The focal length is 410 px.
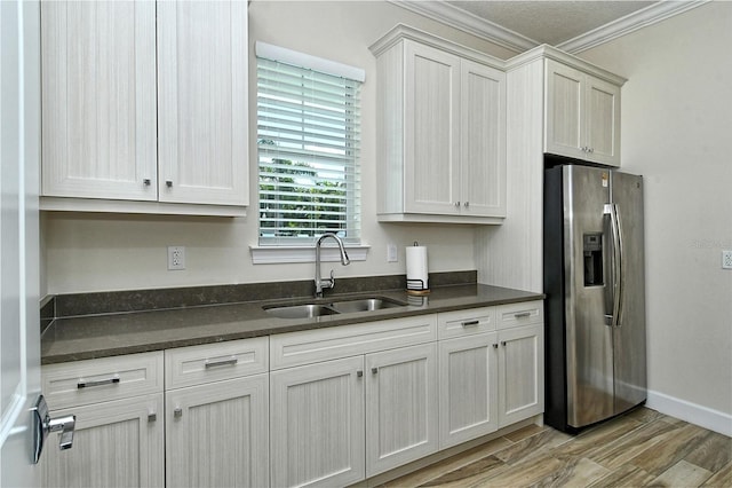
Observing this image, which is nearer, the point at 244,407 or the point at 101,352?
the point at 101,352

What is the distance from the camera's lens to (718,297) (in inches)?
105

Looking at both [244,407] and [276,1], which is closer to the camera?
[244,407]

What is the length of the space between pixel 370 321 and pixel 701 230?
2.36 m

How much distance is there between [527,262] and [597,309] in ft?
1.66

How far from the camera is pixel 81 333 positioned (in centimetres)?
158

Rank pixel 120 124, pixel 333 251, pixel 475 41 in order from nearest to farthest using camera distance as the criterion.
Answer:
pixel 120 124 < pixel 333 251 < pixel 475 41

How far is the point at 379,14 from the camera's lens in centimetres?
274

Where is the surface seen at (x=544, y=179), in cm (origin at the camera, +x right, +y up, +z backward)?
(116, 42, -269)

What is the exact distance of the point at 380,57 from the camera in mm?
2660

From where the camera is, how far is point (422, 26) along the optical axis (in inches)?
116

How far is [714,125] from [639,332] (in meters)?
1.44

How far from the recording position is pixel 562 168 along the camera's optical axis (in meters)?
2.56

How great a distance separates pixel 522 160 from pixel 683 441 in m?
2.00

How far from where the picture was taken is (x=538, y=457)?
2350 millimetres

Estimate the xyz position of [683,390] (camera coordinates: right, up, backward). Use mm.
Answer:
(2165, -995, -2824)

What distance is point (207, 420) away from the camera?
5.25 feet

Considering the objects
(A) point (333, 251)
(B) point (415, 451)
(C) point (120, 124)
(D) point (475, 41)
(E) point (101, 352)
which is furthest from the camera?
(D) point (475, 41)

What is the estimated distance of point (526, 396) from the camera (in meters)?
2.59

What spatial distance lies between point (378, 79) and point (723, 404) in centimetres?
304

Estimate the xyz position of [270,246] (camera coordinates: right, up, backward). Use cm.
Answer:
(-54, -2, -234)

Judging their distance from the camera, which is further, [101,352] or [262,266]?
[262,266]

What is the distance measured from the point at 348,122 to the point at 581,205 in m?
1.55
